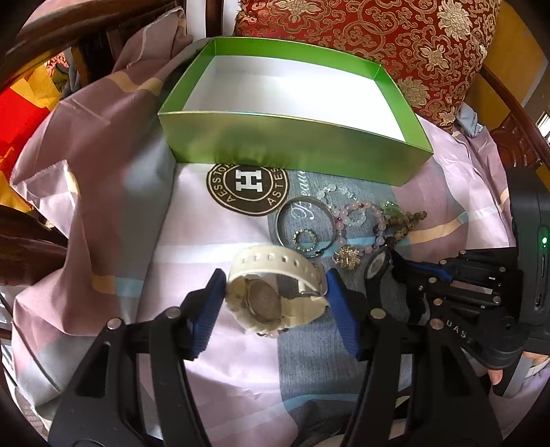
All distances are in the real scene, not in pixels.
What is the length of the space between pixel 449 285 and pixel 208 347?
7.56 inches

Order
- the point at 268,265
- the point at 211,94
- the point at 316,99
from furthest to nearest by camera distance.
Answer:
the point at 316,99 → the point at 211,94 → the point at 268,265

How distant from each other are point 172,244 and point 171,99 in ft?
0.441

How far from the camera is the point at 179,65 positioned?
17.2 centimetres

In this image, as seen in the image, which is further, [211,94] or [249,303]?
[211,94]

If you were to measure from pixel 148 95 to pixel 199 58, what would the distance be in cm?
10.0

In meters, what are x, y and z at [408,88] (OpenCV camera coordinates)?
(0.234, -0.226, 0.260)

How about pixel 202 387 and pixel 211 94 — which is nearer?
pixel 202 387

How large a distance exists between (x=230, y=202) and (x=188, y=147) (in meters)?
0.071

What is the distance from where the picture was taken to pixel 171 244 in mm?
167

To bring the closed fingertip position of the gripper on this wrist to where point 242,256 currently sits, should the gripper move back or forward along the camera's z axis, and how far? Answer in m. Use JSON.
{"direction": "back", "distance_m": 0.019}

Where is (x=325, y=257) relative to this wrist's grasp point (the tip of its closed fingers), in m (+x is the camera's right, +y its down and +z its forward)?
(0.045, 0.000, 0.051)

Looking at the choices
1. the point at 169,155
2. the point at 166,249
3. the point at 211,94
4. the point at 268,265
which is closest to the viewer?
the point at 268,265

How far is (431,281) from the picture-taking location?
129mm

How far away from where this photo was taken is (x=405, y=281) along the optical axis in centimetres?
15.7

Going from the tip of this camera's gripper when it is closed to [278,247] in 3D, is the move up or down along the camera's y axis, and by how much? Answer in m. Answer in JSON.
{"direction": "up", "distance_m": 0.019}

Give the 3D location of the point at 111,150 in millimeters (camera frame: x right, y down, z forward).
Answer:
(-144, -60, 138)

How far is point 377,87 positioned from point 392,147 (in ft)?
0.608

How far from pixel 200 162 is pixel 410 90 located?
36.1 cm

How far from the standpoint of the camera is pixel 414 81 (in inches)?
9.46

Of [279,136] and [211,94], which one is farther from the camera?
[211,94]

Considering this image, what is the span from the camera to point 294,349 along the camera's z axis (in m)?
0.143

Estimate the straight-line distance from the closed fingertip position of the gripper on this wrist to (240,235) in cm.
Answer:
5.9

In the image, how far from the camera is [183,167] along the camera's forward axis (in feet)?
0.663

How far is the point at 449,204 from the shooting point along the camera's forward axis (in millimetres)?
223

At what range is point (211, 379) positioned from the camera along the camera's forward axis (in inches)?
5.01

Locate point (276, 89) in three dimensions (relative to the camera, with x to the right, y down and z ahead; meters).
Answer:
(0.003, -0.196, 0.279)
